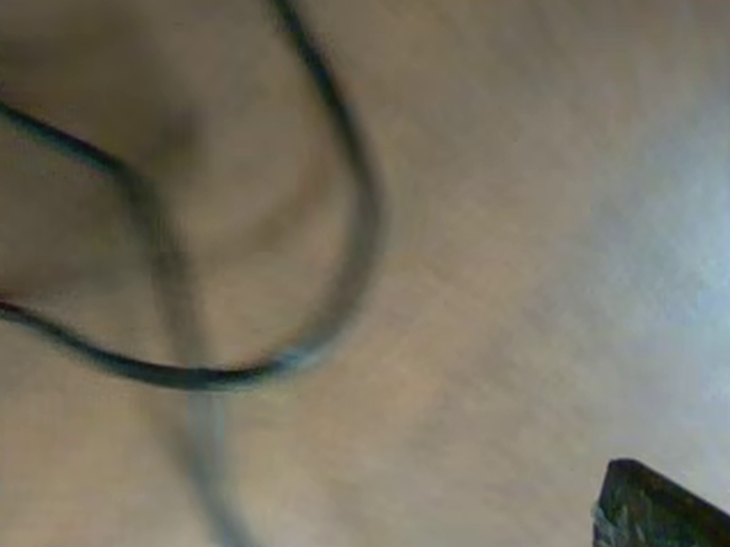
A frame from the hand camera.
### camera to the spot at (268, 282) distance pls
Its depth is about 0.22 meters.

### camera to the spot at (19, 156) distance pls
Its depth is about 0.22 meters.

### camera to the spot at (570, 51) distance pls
Its depth is about 0.20 meters.

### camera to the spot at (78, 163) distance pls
Its depth is about 0.22 meters.

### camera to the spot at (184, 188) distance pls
Its depth is about 0.22 meters.

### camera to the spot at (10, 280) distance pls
Its depth is about 0.23 meters.

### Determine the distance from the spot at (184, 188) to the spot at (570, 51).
I get 0.11 meters.

